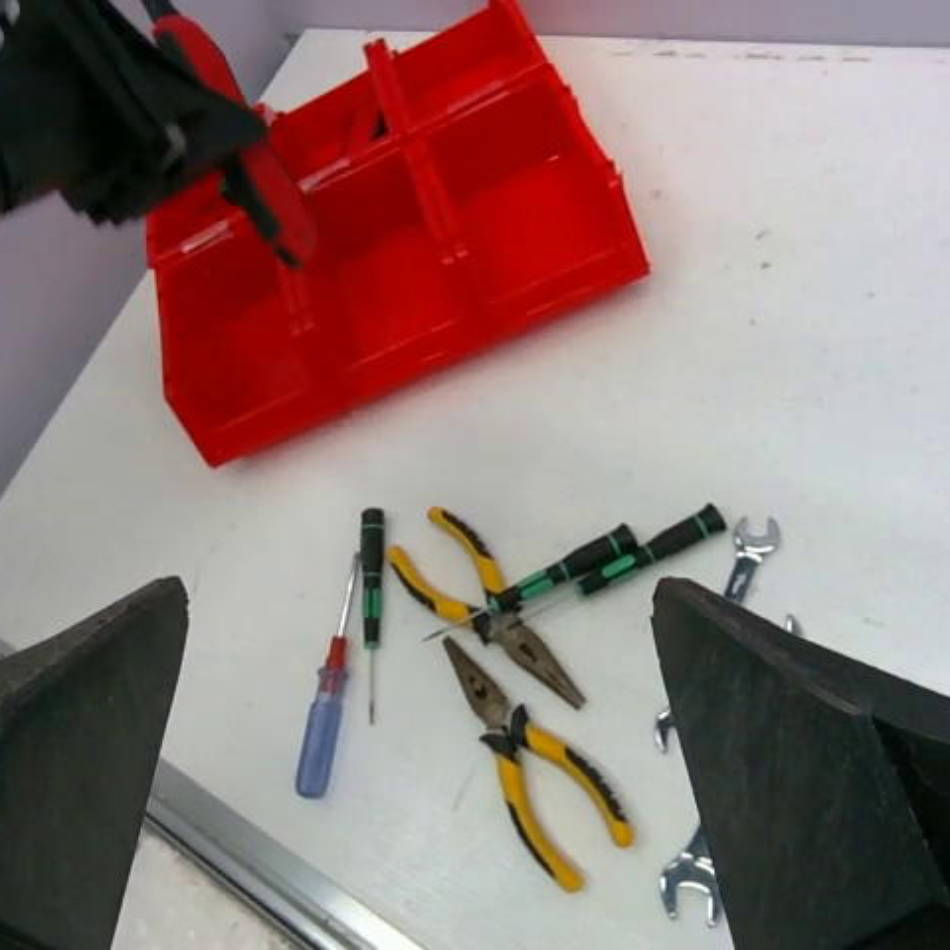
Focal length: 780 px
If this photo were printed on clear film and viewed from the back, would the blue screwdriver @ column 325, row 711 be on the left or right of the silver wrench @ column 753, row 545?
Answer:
Right.
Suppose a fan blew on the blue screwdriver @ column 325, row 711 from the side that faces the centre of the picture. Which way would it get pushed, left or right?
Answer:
Left.
